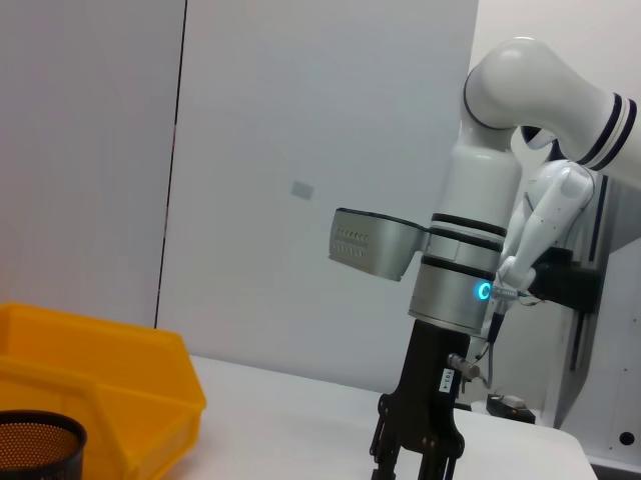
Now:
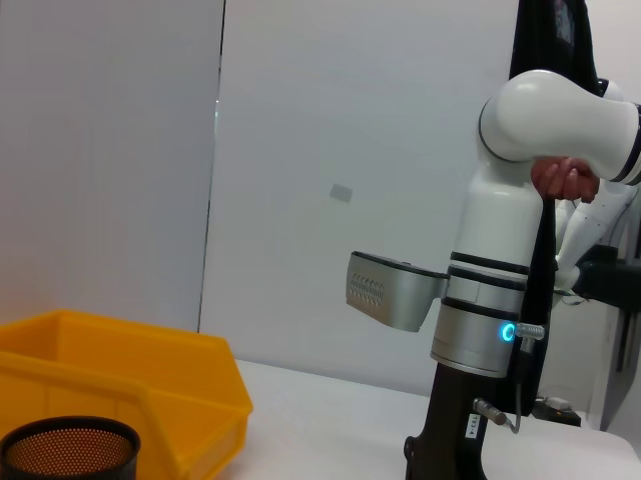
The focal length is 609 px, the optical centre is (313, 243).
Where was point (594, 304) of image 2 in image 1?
[549, 305]
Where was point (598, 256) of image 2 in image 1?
[553, 258]
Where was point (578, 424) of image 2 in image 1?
[532, 422]
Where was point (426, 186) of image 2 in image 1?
[385, 185]
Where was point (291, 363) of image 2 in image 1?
[250, 360]
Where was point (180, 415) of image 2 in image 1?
[132, 411]
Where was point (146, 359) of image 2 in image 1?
[98, 354]
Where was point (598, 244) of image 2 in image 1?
[553, 247]
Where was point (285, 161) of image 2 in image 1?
[247, 157]
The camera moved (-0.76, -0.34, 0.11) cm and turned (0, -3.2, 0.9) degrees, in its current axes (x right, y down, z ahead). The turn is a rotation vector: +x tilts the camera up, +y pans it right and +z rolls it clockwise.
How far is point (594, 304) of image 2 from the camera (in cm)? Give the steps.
Match in image 1: (549, 305)
Lens distortion: small
Corrected for the turn = (549, 305) rotated by (0, 3.2, -0.9) degrees = (590, 302)
Shift in x = 590 - 594 = -4 px, too small to triangulate
Depth ≈ 244.1 cm
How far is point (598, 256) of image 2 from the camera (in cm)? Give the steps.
Match in image 1: (553, 258)
Lens distortion: small
Corrected for the turn = (553, 258) rotated by (0, 3.2, -0.9) degrees = (593, 254)
Shift in x = 593 - 598 = -5 px, too small to triangulate
Depth ≈ 192.6 cm
